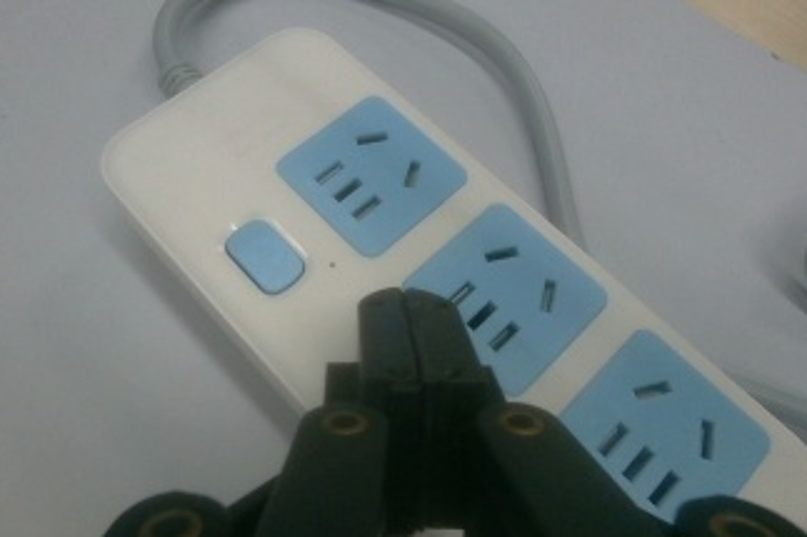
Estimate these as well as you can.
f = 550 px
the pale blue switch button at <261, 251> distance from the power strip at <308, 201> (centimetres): 1.6
